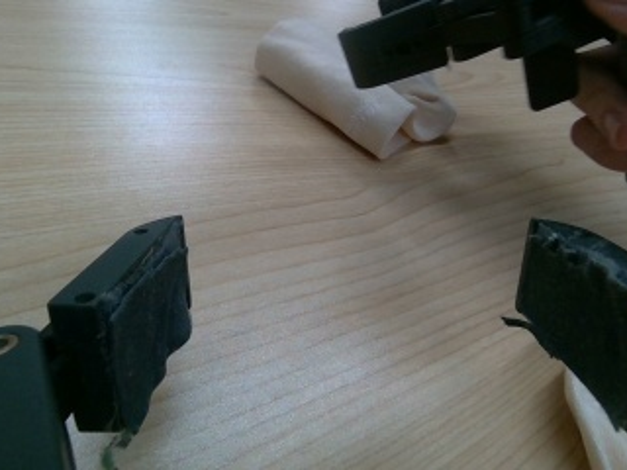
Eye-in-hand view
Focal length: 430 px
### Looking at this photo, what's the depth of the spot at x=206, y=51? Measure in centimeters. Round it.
Roughly 22 centimeters

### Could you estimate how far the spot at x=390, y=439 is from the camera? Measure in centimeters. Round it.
Roughly 12 centimeters

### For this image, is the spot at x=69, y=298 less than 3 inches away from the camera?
Yep

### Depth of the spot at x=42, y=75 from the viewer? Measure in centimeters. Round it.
Roughly 17 centimeters

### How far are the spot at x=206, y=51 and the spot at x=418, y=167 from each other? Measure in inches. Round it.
Roughly 5 inches

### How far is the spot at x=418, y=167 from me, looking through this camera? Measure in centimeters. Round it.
Roughly 21 centimeters

